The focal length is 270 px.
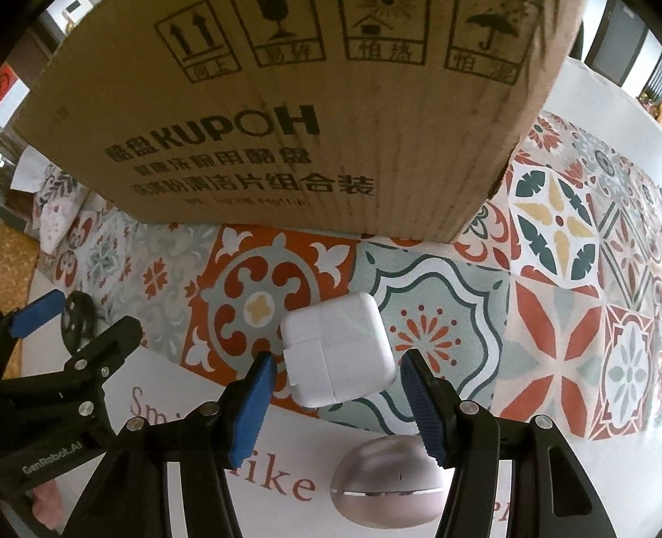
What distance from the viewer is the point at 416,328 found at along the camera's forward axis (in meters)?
0.132

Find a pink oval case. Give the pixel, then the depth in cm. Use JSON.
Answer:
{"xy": [385, 488], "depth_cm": 8.5}

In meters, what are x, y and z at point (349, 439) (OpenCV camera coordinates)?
(0.009, 0.088, 0.119)

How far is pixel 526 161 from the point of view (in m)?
0.153

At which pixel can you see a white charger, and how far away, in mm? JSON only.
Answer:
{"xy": [338, 348], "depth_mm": 106}

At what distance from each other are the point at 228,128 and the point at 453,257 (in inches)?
5.02

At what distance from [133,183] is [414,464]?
19.6 centimetres

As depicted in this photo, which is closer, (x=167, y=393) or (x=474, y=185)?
(x=474, y=185)

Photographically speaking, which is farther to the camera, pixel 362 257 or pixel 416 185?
pixel 362 257

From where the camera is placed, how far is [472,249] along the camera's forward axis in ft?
0.459

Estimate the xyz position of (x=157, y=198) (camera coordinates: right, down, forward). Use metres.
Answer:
(-0.102, -0.043, 0.132)

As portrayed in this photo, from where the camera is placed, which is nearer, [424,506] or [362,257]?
[424,506]

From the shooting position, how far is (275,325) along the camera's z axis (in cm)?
14.3

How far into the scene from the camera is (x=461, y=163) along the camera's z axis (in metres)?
0.073

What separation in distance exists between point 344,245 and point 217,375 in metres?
0.106

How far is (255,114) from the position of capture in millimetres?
68

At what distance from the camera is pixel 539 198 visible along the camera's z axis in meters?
0.143

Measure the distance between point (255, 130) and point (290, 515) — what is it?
7.48 inches

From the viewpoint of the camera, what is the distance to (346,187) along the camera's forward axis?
0.337ft
